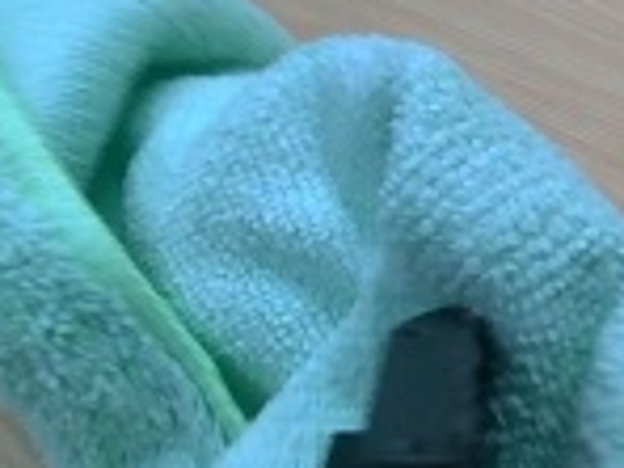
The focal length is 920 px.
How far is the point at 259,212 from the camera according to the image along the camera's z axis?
0.432 ft

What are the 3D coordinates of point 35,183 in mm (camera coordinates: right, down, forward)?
(-38, -7, 141)

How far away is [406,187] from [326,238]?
2.6 cm

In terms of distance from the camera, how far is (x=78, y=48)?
177mm

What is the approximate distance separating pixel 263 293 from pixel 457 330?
46 mm

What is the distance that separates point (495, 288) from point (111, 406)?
0.228 feet

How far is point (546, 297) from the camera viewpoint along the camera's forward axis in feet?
0.297

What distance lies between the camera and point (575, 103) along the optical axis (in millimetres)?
267

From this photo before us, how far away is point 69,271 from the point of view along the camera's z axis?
0.436ft

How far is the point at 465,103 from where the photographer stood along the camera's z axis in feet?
0.329

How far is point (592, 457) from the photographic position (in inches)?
3.31

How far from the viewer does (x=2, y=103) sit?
6.20 inches

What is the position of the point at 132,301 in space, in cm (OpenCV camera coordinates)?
(-2.4, 1.0, 13.6)

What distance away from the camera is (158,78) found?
183 mm

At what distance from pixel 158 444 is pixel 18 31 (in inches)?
3.26

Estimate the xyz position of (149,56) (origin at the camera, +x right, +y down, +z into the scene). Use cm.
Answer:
(-2.9, -3.2, 18.2)

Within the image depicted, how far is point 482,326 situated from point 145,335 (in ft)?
0.197
